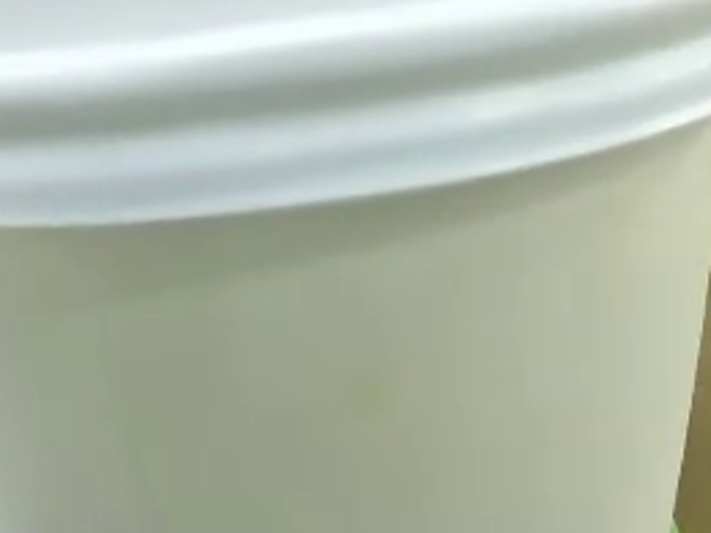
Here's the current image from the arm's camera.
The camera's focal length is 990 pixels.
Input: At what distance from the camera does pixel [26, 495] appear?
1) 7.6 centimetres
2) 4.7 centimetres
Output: 1
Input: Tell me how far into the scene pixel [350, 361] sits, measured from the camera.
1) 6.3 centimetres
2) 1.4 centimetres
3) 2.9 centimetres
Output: 1
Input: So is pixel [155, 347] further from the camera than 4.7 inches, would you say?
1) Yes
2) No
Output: 2
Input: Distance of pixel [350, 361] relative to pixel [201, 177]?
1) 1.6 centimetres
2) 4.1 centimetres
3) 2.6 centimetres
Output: 1
